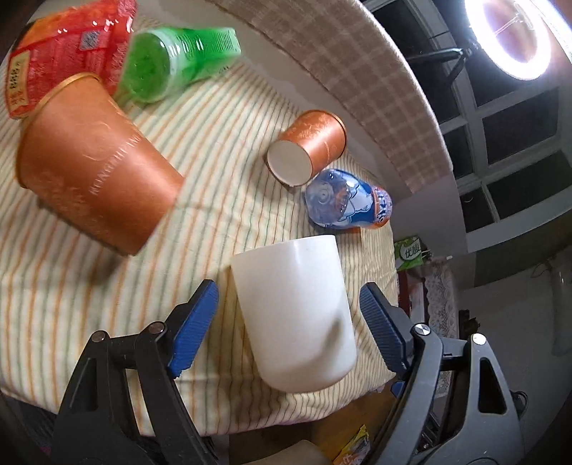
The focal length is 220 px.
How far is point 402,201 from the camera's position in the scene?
0.545m

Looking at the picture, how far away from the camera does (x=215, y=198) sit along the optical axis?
170 mm

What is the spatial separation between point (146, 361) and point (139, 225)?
0.188 ft

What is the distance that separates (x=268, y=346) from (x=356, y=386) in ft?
0.644

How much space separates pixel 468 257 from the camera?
768 millimetres

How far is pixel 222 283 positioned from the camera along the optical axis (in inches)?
5.97

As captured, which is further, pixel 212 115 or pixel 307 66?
pixel 307 66

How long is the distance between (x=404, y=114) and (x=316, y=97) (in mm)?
156

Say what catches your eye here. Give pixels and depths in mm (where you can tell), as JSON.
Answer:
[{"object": "green bottle", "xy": [172, 61], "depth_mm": 107}, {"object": "red packet", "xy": [61, 50]}, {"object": "blue-orange bottle", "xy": [350, 200], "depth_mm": 212}, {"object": "white cup", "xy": [297, 315], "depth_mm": 112}]

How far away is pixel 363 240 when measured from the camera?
1.079 ft

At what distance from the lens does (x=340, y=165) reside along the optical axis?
357 millimetres

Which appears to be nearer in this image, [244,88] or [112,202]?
[112,202]

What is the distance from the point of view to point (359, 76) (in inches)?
10.14

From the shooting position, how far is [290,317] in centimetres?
11.2

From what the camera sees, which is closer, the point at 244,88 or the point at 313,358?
the point at 313,358

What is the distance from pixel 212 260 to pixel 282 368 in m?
0.088

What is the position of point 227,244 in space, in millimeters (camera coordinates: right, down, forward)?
(-46, 14, 166)

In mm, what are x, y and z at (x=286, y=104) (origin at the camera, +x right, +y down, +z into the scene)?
(-1, -187, 301)
